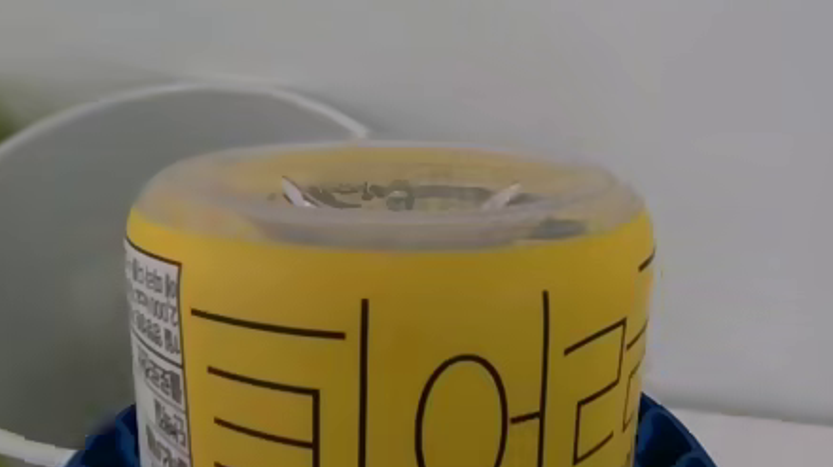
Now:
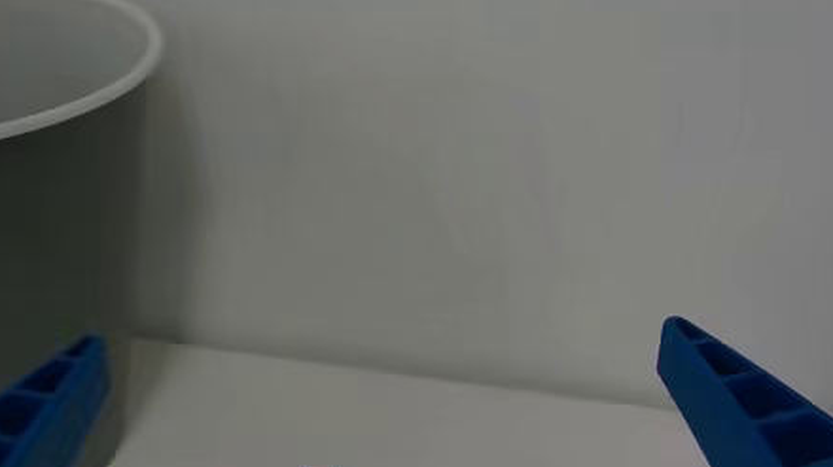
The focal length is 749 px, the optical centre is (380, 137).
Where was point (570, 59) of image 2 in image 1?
[796, 139]
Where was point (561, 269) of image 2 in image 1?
[751, 305]
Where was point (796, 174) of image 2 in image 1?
out of view
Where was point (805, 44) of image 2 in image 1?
out of view
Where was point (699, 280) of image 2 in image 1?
out of view
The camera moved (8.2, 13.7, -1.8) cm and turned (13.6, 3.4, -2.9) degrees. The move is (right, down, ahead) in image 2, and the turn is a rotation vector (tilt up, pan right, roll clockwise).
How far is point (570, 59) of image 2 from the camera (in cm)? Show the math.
Match in image 1: (796, 139)
Lens distortion: small
With the camera's turn undone = (796, 139) rotated by (-13.6, -3.4, 2.9) degrees = (747, 338)
Disparity in y = 338 - 59 = 279 px
Pixels from centre = 338 - 137 = 201 px
Depth = (focal length * move down - pixels from centre * move ahead) / disparity = (749 * 13.7 - 201 * (-1.8)) / 279 = (10261.3 - (-361.8)) / 279 = 10623.1 / 279 = 38.1 cm
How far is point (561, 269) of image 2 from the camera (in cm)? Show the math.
Match in image 1: (751, 305)
Lens distortion: small
With the camera's turn undone = (751, 305) rotated by (-13.6, -3.4, 2.9) degrees = (713, 518)
Disparity in y = 518 - 269 = 249 px
Pixels from centre = 518 - 137 = 381 px
Depth = (focal length * move down - pixels from centre * move ahead) / disparity = (749 * 13.7 - 381 * (-1.8)) / 249 = (10261.3 - (-685.8)) / 249 = 10947.1 / 249 = 44.0 cm
